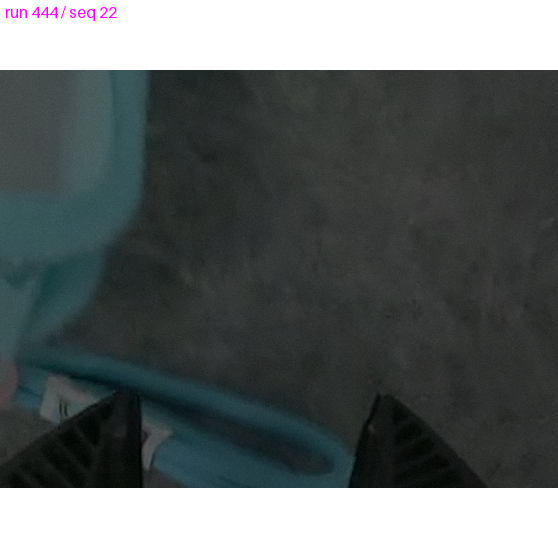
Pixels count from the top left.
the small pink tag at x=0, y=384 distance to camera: 16 centimeters.
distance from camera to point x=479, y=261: 20 centimeters.
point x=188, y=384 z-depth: 18 centimeters.
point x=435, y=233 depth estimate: 20 centimeters.
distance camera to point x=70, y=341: 18 centimeters.
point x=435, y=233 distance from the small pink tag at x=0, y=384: 12 centimeters.
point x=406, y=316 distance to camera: 20 centimeters.
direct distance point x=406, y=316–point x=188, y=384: 6 centimeters.
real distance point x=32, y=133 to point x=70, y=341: 5 centimeters.
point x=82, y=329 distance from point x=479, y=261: 10 centimeters.
